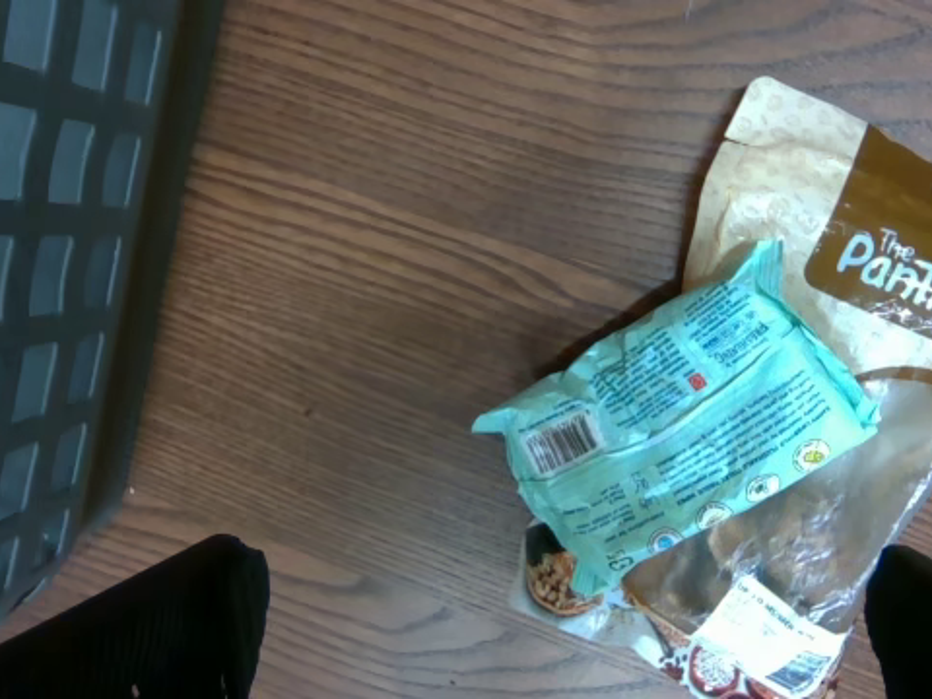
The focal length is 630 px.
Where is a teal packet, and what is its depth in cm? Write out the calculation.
Pixel: (705, 406)
Endpoints: (536, 513), (814, 338)
Span in the image = √((814 − 536)² + (513 − 338)²) = 328 px
Physical span ≈ 11.3 cm
Depth = focal length × physical span ÷ span in the image = 630 × 11.3 ÷ 328 = 21.7 cm
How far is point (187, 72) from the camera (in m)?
0.249
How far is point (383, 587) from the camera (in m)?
0.286
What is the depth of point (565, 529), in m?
0.227
